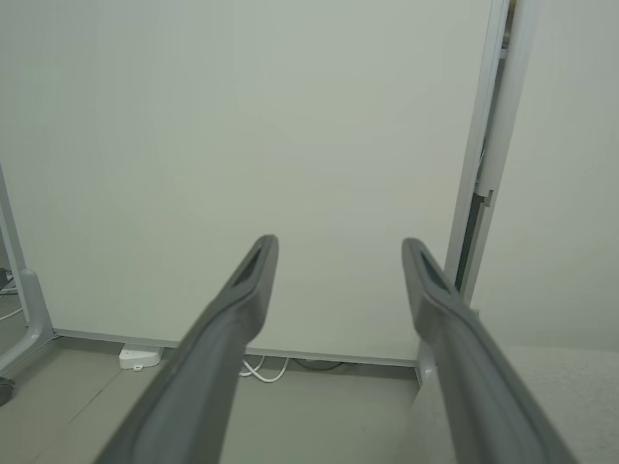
Comparing the spot at pixel 594,260 and the spot at pixel 78,249, the more distant object is the spot at pixel 78,249.
The estimated distance from the spot at pixel 344,66 to the spot at pixel 78,249 is 70.0 centimeters.
Seen from the camera, of the spot at pixel 344,66 and the spot at pixel 318,323 the further one is the spot at pixel 318,323.
The distance between the lens and the spot at pixel 599,170 is 52.7 centimeters.
Along the camera's viewing axis, the spot at pixel 451,174 is 57.8 centimeters out.
The distance from the camera to the spot at pixel 579,62 is 47.5 centimeters.
